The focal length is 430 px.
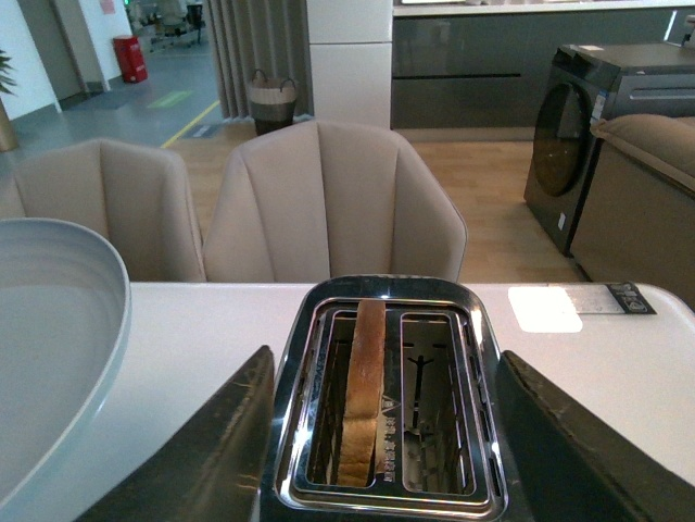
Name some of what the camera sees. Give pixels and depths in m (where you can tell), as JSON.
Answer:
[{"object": "bread slice", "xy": [364, 382], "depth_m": 0.242}, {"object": "dark washing machine", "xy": [588, 120]}, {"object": "chrome toaster", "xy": [391, 288], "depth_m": 0.362}, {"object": "paper label", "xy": [631, 297], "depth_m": 0.657}]

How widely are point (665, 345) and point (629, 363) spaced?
7.3 cm

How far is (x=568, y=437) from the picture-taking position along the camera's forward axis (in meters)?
0.071

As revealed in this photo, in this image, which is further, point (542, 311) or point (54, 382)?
point (542, 311)

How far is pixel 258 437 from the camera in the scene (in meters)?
0.087

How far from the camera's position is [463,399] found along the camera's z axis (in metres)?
0.276

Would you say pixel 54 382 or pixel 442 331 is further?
pixel 442 331

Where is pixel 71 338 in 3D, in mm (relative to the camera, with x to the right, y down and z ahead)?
(-137, 36, 213)

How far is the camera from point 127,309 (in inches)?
7.53

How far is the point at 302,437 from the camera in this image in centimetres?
25.4

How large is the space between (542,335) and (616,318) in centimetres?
12.5

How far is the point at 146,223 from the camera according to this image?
31.85 inches

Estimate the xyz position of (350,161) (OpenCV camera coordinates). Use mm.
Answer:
(5, -205, 856)

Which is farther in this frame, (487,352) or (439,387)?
(439,387)

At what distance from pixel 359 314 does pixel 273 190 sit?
0.594 meters

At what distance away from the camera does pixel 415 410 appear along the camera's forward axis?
405 millimetres

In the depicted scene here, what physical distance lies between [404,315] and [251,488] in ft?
0.862

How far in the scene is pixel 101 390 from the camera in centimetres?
17.1
